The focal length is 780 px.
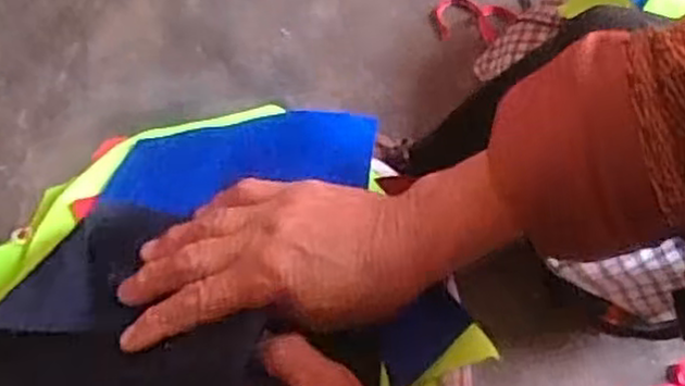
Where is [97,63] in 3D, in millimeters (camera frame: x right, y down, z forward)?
(-310, -172, 1087)

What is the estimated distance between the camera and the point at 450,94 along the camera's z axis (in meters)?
0.94

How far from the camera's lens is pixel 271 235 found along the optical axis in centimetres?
40.2

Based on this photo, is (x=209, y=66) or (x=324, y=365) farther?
(x=209, y=66)

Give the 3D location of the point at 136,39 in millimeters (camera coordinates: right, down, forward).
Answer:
(-264, -205, 1090)

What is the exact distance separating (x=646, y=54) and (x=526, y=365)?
51.2 cm

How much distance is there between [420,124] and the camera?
3.033 ft

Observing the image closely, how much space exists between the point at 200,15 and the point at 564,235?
2.617ft

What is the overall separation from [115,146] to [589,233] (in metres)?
0.30

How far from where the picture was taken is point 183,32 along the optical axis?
107.1 centimetres

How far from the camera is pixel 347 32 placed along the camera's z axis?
1025 millimetres

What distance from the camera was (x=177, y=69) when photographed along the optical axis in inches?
40.86

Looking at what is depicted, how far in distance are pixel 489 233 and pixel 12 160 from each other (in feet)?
2.61

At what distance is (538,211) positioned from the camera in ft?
1.25

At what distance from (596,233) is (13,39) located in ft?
3.16

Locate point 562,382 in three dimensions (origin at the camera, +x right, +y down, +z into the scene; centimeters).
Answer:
(22.5, 19.3, 79.2)

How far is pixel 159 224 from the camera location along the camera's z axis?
1.503ft

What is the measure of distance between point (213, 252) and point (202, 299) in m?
0.02

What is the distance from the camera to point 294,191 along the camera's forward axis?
425mm
